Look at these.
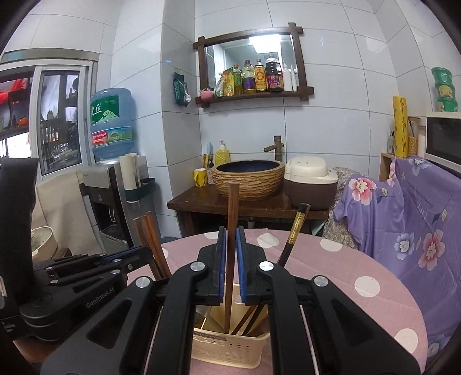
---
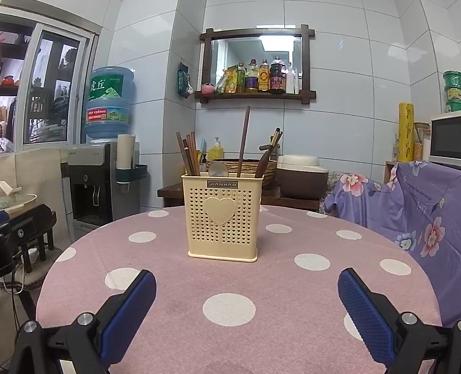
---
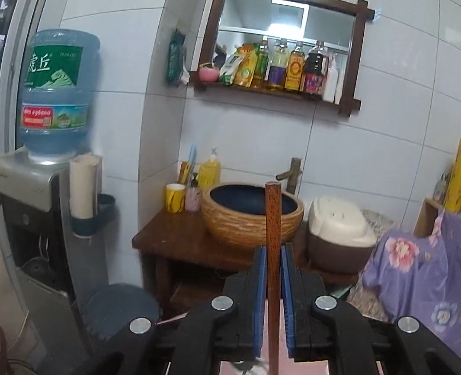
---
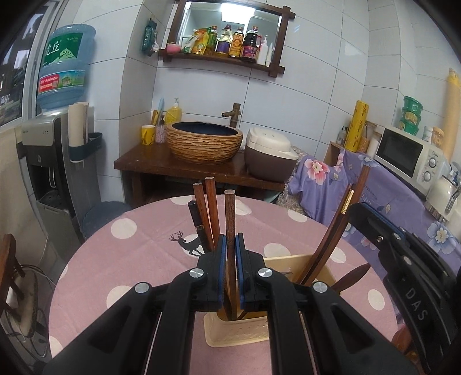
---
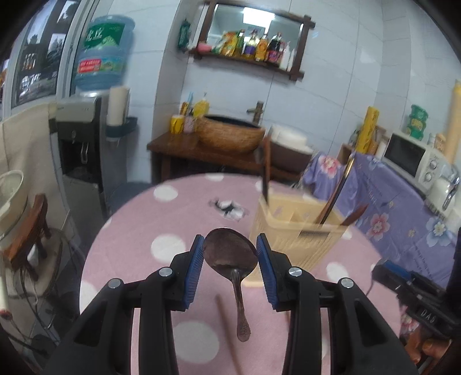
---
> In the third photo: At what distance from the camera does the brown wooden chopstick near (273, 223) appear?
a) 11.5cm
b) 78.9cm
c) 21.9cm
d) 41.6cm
a) 11.5cm
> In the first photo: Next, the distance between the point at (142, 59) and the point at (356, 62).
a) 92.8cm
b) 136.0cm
b) 136.0cm
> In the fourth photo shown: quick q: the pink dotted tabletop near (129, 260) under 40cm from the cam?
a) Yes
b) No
a) Yes
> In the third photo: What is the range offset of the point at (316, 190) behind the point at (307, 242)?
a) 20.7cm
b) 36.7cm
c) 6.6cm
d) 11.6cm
b) 36.7cm
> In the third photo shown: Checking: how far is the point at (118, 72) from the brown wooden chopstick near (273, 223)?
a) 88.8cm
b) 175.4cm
a) 88.8cm
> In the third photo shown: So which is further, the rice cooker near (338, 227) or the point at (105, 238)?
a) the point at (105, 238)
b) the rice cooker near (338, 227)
a) the point at (105, 238)
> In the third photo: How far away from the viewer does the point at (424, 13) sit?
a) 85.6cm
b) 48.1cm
a) 85.6cm
